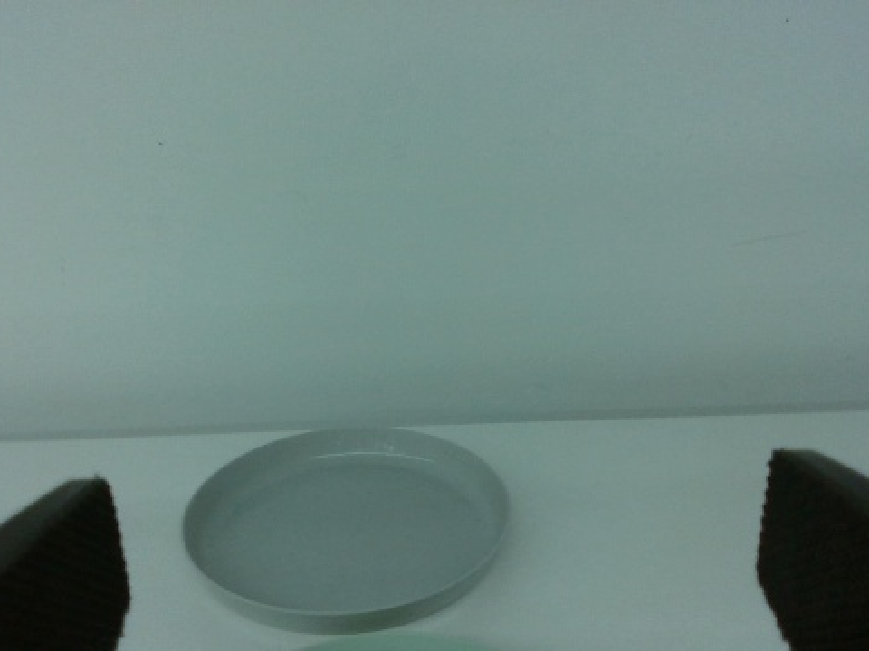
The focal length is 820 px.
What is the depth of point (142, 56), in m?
0.58
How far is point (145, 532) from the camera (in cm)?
49.4
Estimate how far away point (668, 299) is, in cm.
66.7
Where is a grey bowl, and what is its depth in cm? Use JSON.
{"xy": [346, 527], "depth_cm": 50.1}
